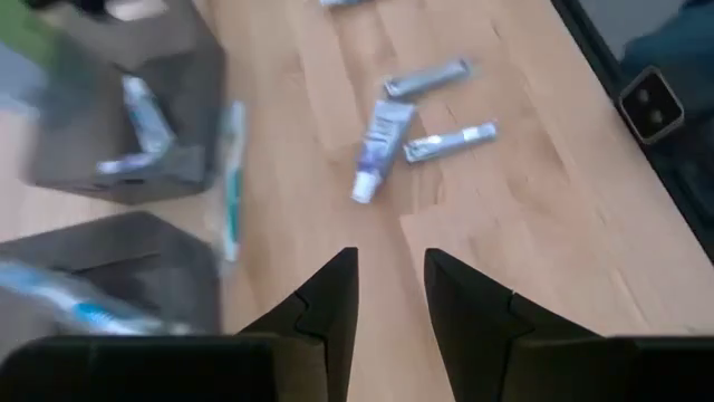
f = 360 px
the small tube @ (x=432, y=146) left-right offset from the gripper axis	1.9 in to the right
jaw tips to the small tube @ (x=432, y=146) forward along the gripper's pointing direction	8.1 in
